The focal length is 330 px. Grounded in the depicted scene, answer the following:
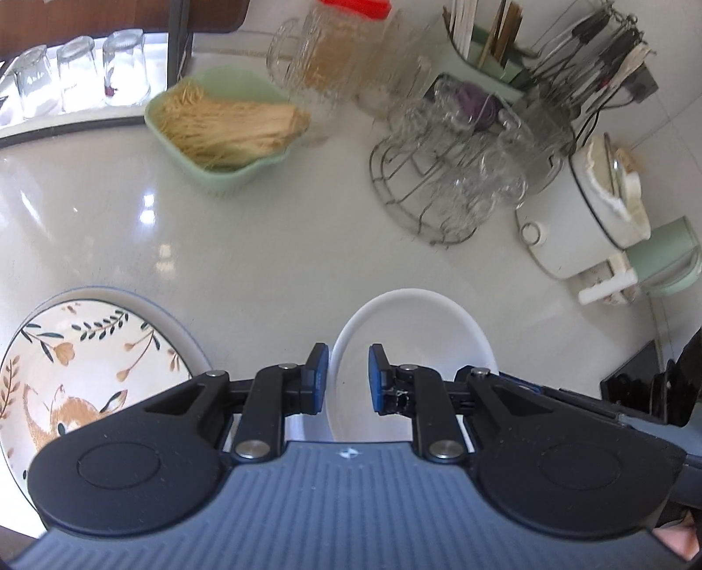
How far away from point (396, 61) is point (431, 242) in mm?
239

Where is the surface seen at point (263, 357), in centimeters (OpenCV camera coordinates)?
(-7.2, 6.8, 26.1)

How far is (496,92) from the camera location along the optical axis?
15.27 inches

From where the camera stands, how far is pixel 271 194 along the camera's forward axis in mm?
323

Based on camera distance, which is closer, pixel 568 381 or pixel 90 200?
pixel 90 200

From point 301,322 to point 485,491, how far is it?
9.81 inches

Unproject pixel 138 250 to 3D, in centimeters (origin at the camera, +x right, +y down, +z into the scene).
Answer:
(-18.9, -2.2, 24.8)

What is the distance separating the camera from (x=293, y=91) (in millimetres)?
328

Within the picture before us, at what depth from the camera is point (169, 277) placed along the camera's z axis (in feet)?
0.830

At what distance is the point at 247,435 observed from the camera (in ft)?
0.209

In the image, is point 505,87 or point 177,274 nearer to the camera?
point 177,274

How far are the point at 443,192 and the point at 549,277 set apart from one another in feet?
0.942

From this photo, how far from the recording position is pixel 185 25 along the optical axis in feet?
0.807

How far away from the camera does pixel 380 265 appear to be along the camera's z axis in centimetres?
34.0

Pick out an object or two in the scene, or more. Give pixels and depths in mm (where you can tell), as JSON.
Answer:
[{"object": "white counter", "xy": [272, 246], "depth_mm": 302}, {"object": "floral plate", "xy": [88, 364], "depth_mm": 177}, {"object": "green kettle", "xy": [666, 259]}, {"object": "plain white bowl", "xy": [412, 333], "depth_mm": 196}, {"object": "white electric pot", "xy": [583, 211], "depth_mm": 354}]

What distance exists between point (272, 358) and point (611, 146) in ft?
1.609

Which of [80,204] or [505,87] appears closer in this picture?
[80,204]

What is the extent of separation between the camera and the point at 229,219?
0.967 ft
